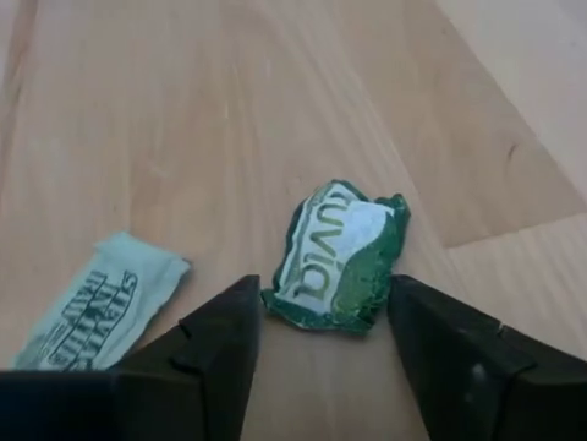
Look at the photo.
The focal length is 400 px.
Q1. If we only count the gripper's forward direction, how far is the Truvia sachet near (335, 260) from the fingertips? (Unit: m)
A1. 0.006 m

